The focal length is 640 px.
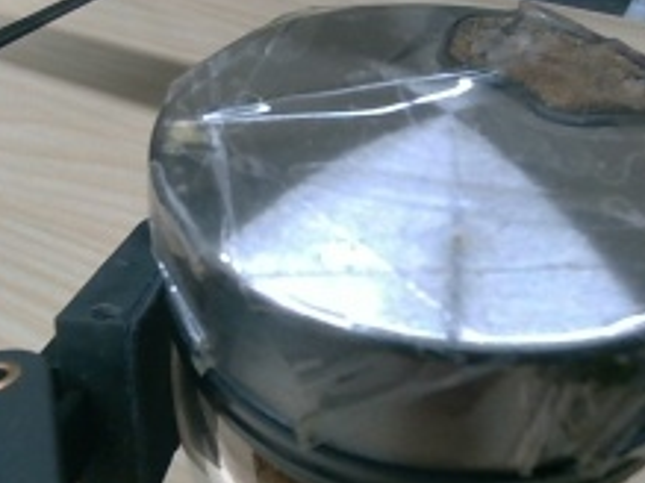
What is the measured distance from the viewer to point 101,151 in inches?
9.86

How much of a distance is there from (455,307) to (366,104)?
0.099ft

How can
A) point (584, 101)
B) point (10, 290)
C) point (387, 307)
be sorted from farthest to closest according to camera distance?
point (10, 290)
point (584, 101)
point (387, 307)

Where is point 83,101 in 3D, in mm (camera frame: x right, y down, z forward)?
(-104, -61, 280)

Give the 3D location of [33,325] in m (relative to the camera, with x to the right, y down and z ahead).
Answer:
(-0.083, 0.024, 0.189)

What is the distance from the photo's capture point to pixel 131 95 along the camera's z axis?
28.1 cm

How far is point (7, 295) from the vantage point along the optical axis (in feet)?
0.648

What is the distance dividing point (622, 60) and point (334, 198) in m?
0.047

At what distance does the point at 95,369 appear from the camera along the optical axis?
0.231ft

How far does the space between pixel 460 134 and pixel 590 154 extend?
1.4 centimetres

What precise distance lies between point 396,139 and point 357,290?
2.1 cm

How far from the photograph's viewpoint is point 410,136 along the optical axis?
71 mm

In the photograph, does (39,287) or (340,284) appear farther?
(39,287)

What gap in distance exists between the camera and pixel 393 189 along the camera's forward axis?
6.5 centimetres

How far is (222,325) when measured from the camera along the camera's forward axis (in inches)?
2.43

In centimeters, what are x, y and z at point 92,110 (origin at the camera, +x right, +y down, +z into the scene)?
(-9.8, -5.6, 27.4)

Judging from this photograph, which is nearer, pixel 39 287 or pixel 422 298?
pixel 422 298

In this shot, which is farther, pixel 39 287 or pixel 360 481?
pixel 39 287

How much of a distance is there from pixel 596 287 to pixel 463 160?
1.9cm

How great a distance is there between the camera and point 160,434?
79 millimetres

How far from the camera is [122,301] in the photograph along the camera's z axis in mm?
73

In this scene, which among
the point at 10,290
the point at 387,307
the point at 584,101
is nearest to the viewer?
the point at 387,307

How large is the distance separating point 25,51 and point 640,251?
0.326 meters
